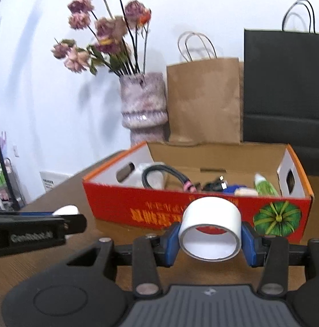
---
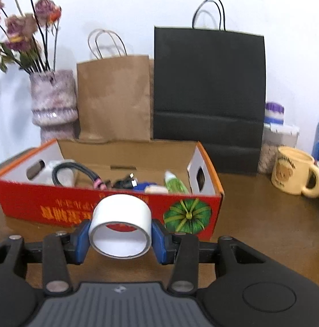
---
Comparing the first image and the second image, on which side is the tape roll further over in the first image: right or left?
Right.

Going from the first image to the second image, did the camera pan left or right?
Right.

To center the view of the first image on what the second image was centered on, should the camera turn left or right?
Right.

